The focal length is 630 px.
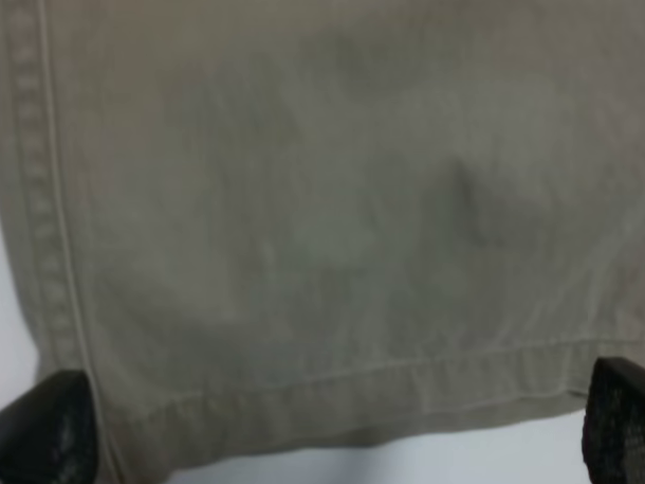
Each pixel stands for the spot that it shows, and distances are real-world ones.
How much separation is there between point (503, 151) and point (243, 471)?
0.124 metres

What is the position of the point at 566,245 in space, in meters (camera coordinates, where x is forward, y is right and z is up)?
(0.200, 0.076, -0.001)

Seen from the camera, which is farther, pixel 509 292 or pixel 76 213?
pixel 509 292

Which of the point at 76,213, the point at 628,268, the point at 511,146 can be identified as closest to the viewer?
the point at 76,213

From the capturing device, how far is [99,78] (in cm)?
14.7

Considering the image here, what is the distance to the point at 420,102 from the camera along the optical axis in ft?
0.554

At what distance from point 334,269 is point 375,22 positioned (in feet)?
0.212

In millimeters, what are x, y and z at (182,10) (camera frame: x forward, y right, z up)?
(149, -33, 54)

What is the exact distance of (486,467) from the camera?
0.229m

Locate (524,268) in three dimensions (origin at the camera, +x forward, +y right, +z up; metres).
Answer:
(0.198, 0.062, -0.008)

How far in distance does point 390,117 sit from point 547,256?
0.071m

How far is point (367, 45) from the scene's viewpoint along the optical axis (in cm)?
16.2

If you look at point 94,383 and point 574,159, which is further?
point 574,159

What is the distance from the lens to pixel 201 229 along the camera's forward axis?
15.9 cm

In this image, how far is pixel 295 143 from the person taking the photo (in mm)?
162

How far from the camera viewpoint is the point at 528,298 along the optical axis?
0.203 m

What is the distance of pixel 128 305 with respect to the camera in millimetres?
156

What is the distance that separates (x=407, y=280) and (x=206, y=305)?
5.9cm

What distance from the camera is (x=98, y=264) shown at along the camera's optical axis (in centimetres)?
15.2

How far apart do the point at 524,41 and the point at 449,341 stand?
0.090m

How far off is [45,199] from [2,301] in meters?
0.033

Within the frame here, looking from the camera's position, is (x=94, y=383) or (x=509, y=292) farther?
(x=509, y=292)

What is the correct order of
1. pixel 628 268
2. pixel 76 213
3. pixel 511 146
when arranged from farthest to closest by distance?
pixel 628 268 > pixel 511 146 > pixel 76 213
